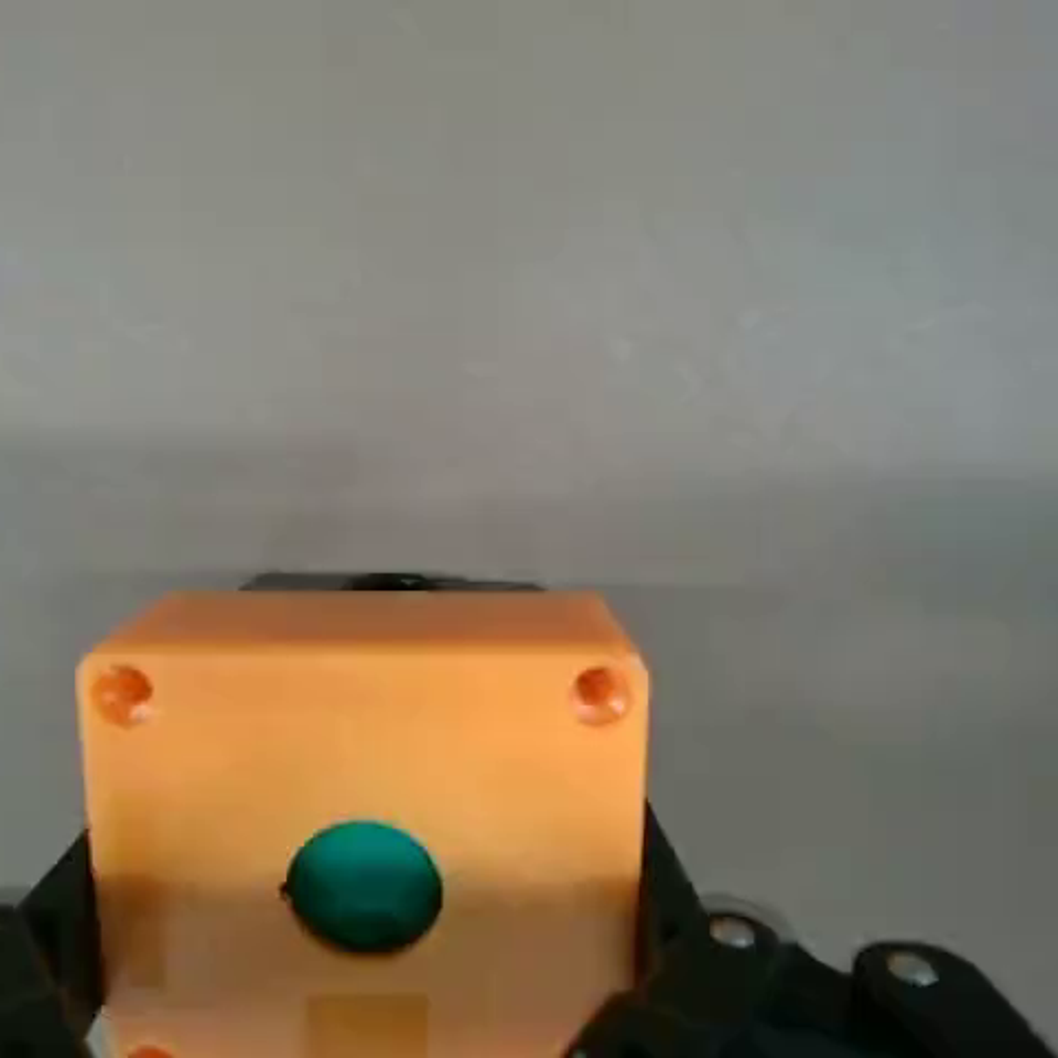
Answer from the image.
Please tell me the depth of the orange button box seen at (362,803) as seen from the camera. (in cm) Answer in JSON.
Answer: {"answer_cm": 11.6}
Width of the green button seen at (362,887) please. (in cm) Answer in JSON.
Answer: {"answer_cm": 2.2}
